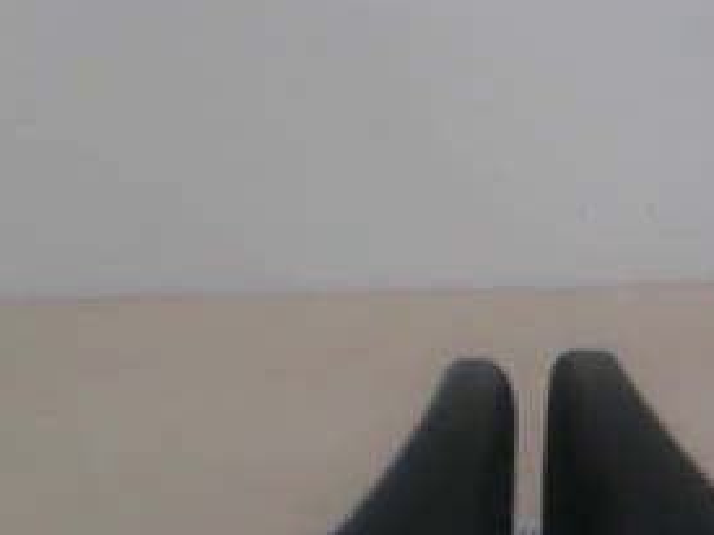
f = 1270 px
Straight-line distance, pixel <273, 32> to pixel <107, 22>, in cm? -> 8.4cm
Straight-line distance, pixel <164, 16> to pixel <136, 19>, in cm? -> 1.5cm
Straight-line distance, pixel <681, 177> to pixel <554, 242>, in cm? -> 7.9cm
